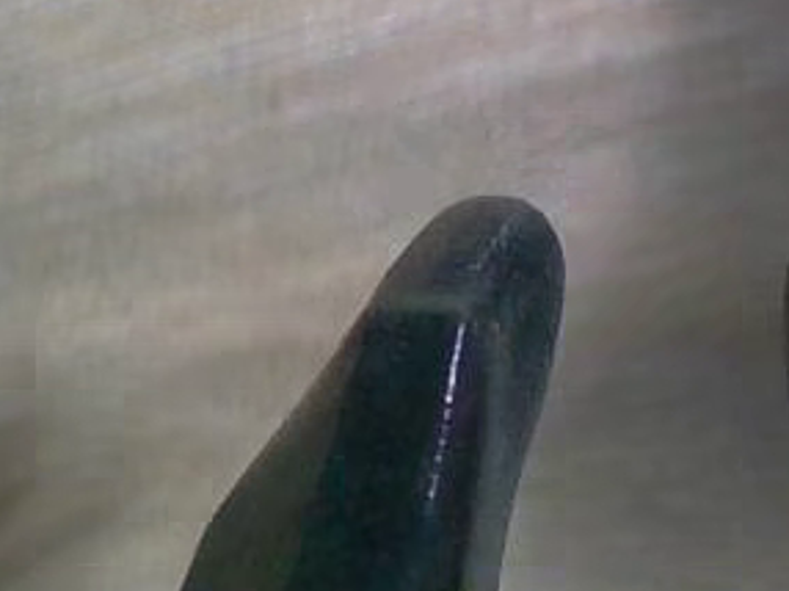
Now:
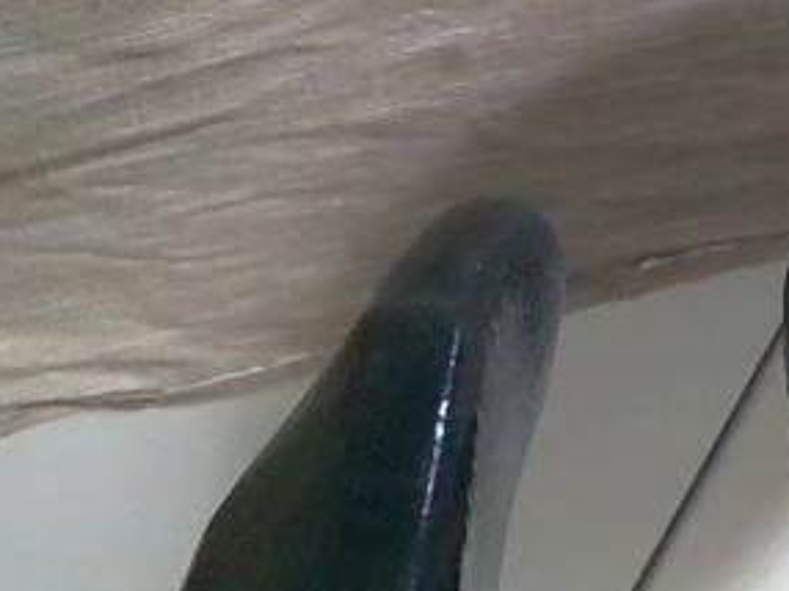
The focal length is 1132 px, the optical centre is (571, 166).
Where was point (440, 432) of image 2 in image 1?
on the gripper
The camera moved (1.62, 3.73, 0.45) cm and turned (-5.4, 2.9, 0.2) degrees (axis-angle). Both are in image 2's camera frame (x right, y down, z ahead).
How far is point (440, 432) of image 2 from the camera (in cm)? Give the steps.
Match in image 1: it moves with the camera, so can't triangulate
Depth ≈ 6.6 cm
